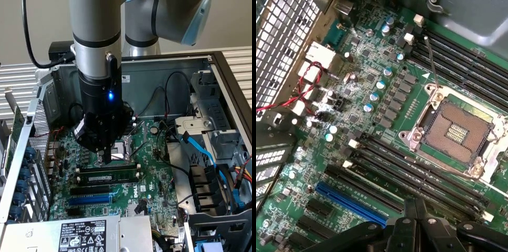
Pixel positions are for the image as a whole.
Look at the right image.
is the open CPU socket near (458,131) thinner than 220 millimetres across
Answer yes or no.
Yes.

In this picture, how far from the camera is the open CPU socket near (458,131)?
Roughly 8.5 inches.

